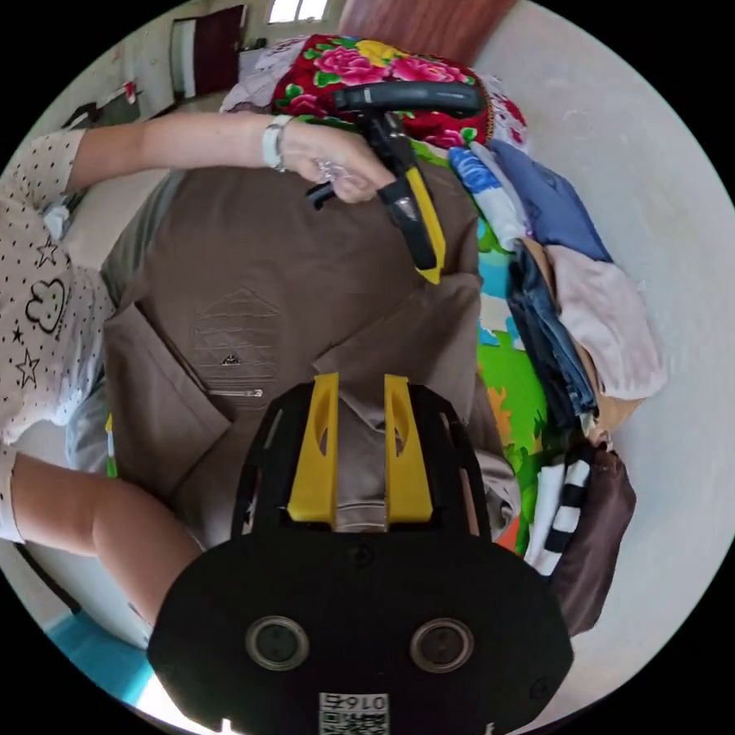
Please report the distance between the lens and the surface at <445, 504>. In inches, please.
2.3 in
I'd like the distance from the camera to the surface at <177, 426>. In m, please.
0.208 m
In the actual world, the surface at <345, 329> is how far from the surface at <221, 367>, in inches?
6.4 in
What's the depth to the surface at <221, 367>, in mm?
244 mm
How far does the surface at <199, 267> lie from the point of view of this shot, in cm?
27.2 cm
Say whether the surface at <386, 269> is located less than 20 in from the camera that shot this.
Yes
